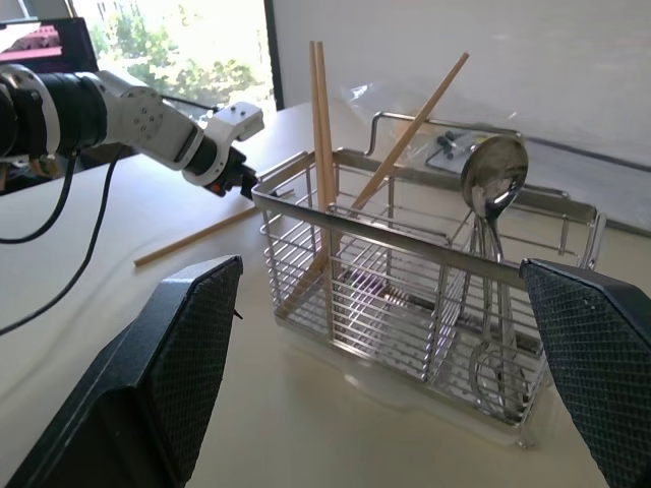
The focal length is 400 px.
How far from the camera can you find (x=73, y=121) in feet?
1.04

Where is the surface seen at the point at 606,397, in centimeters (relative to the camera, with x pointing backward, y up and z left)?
(-6.9, -2.7, -5.0)

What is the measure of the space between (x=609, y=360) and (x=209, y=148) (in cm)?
43.4

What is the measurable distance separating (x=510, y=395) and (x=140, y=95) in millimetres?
386

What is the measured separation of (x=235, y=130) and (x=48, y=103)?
0.663ft

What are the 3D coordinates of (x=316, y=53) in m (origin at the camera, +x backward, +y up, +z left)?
(-0.275, 0.131, 0.002)

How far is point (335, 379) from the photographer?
310 millimetres

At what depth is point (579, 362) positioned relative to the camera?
77 millimetres

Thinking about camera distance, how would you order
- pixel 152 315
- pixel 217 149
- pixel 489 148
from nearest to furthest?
pixel 152 315 < pixel 489 148 < pixel 217 149

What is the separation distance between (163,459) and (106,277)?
426mm

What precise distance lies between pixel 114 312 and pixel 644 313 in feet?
1.37

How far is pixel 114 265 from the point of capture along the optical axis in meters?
0.45

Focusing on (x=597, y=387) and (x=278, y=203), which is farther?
(x=278, y=203)

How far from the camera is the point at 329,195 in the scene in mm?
305

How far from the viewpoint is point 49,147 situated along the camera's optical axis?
307mm

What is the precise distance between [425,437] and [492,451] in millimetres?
42

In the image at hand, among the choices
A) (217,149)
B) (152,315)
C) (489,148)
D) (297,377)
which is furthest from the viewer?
(217,149)

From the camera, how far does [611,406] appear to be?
68 millimetres

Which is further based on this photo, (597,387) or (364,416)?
(364,416)

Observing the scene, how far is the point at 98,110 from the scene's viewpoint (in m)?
0.33

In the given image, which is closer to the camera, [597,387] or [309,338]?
[597,387]

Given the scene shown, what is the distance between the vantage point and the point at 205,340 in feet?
0.25

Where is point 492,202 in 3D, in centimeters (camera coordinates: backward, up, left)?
(-22.4, 2.3, -9.7)
